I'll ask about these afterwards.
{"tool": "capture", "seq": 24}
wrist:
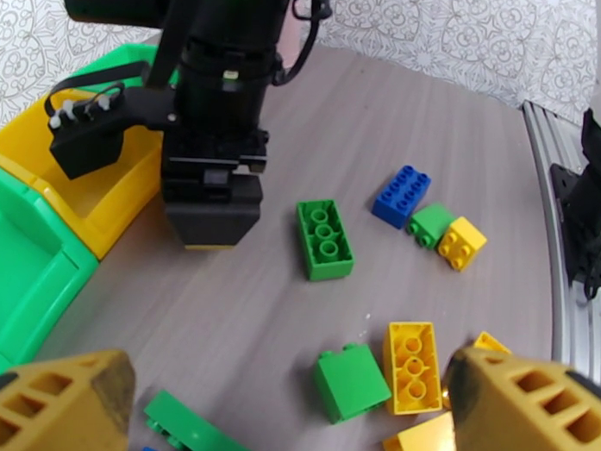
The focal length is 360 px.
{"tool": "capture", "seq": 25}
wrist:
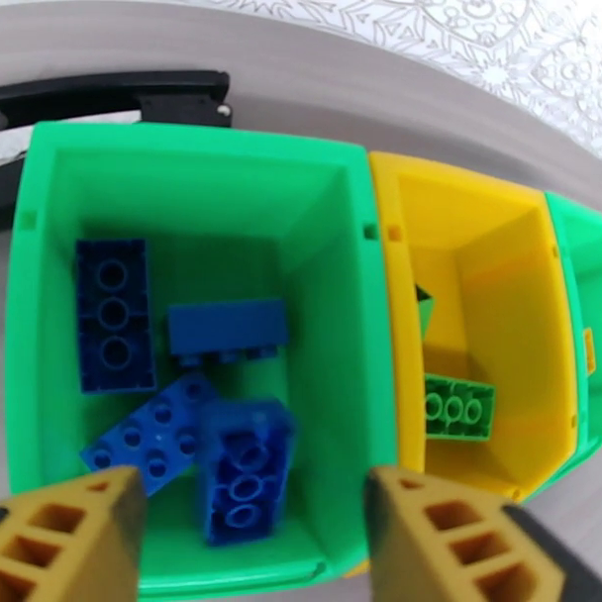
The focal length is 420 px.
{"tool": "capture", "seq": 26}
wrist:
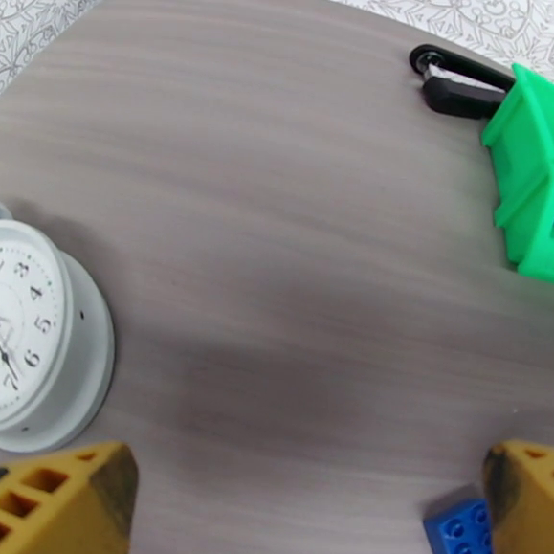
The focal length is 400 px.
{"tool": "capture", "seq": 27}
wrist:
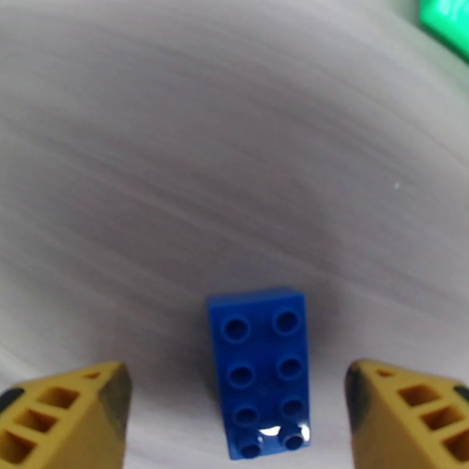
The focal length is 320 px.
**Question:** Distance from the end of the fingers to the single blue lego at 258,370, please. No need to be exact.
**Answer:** 1 cm

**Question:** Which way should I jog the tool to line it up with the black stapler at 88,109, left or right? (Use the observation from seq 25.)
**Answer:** left

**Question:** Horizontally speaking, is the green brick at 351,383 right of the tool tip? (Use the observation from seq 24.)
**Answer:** yes

